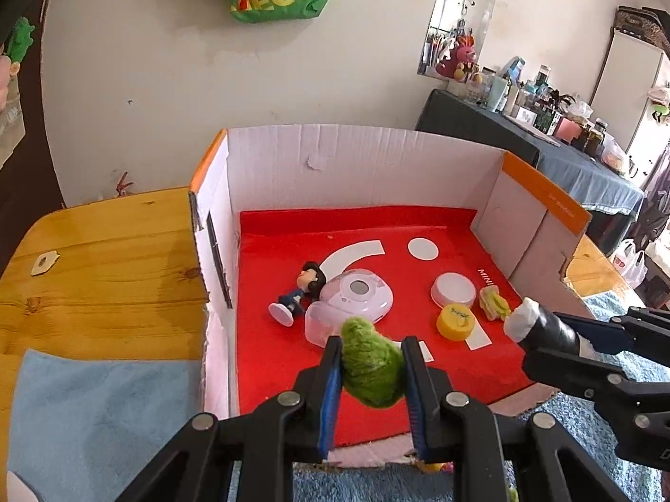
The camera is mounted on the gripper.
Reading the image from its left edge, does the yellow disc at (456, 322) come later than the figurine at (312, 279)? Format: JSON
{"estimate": "yes"}
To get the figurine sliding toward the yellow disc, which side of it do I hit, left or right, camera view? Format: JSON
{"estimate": "left"}
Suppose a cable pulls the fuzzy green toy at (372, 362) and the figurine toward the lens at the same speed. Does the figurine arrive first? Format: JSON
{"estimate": "no"}
